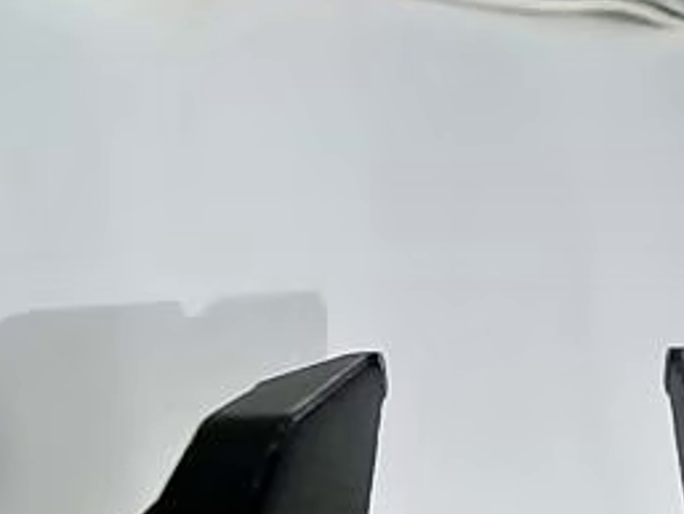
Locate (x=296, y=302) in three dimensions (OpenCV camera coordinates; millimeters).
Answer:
(-9, 10, 179)

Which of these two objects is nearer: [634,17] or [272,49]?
[272,49]

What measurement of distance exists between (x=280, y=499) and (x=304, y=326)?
10.7cm

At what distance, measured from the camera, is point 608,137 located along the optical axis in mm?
238

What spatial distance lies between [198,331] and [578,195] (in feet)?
0.374

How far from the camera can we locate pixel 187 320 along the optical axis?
0.551 feet

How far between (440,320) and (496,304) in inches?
0.68

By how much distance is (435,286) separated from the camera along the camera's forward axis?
194 millimetres

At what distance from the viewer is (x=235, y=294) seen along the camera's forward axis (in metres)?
0.174

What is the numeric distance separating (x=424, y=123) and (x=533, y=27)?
0.191ft

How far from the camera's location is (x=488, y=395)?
190 millimetres

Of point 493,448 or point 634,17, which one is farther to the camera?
point 634,17

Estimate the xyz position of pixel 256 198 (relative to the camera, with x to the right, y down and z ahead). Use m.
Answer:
(-0.017, -0.012, 0.184)

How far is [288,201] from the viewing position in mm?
187

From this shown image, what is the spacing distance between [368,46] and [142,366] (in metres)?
0.098

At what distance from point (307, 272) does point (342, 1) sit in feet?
0.242

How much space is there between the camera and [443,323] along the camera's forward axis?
0.626 ft

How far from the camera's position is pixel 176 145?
18.0 cm

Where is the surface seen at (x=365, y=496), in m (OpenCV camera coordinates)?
(0.003, 0.029, 0.098)

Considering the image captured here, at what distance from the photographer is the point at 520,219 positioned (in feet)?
0.695
